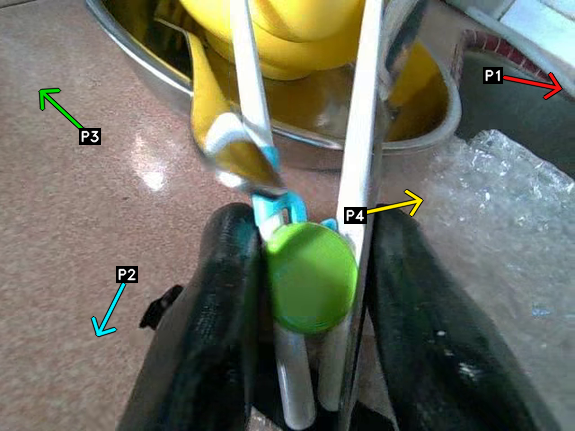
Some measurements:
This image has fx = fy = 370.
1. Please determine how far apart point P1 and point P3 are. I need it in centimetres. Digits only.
46.8
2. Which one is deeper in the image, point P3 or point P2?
point P3
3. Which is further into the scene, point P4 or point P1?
point P1
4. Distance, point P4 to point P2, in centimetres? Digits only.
11.3
